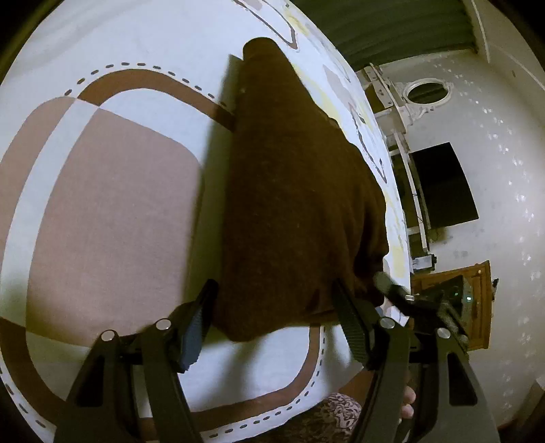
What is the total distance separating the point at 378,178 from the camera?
0.519 meters

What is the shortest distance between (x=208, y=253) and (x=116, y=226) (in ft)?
0.174

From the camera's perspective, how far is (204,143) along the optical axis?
125mm

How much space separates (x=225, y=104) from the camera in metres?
0.145

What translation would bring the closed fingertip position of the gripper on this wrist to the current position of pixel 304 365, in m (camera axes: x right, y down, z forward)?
(0.026, 0.082, 0.021)

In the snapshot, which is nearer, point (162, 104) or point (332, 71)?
point (162, 104)

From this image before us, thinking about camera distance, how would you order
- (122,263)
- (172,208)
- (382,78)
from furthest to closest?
(382,78) > (172,208) > (122,263)

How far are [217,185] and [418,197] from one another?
6.400 feet

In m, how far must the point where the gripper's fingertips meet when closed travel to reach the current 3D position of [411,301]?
0.121

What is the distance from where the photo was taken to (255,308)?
0.315ft

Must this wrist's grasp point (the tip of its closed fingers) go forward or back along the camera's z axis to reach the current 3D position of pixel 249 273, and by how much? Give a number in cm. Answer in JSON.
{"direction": "back", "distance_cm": 3.3}

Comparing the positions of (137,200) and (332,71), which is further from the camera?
(332,71)

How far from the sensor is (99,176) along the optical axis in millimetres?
72

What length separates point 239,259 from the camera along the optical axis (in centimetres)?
10.0

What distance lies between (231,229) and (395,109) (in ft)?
8.089

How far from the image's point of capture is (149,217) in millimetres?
91

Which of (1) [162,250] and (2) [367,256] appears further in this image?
(2) [367,256]

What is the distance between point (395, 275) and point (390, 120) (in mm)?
2115

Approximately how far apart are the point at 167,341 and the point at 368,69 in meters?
3.216

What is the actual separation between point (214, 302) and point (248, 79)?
16.1 centimetres

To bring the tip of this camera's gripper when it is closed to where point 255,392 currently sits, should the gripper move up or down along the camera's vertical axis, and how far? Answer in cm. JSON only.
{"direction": "down", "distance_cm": 7.6}

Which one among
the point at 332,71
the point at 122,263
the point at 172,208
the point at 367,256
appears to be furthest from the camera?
the point at 332,71

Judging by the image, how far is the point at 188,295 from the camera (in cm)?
9.8

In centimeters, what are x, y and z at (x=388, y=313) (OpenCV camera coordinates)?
(24.2, 17.9, 36.9)

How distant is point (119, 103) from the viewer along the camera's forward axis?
0.263 ft

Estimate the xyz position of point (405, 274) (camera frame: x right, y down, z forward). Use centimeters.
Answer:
(45.4, 15.7, 61.2)

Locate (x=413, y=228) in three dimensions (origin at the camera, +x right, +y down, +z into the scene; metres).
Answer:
(1.158, -0.003, 1.470)
